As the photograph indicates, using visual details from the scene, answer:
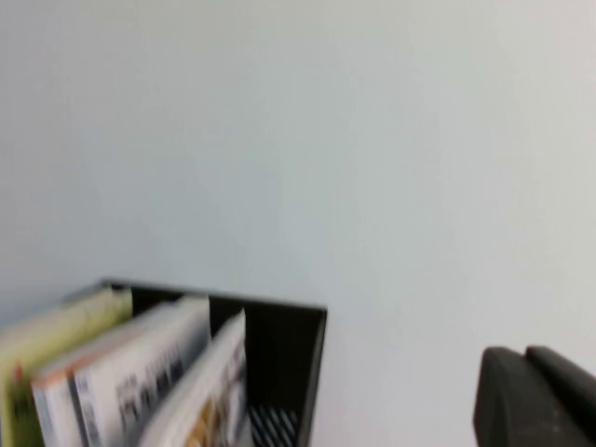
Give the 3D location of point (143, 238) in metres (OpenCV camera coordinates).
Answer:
(-0.159, 0.003, 0.593)

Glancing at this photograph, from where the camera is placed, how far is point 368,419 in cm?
57.6

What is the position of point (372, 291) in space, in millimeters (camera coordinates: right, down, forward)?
(74, 54, 550)

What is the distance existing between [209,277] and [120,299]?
94mm

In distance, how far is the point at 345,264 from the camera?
1.807 feet

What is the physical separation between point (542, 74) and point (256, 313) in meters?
0.339

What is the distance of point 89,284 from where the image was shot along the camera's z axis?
617 millimetres

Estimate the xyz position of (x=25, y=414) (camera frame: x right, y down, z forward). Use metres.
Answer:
(-0.211, 0.140, 0.445)

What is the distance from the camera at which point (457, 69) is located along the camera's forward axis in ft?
1.630

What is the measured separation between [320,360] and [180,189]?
22.5cm

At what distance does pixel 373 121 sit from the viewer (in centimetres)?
52.0

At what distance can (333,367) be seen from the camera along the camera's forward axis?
57.3 centimetres

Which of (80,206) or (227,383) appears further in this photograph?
(80,206)

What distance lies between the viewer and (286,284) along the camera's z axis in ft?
1.864

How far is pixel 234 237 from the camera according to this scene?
0.570 metres

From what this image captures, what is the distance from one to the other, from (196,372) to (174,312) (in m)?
0.119

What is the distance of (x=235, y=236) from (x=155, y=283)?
105 millimetres

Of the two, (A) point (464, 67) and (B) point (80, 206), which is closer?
(A) point (464, 67)

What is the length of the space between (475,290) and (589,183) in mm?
133

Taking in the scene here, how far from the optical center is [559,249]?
0.505m
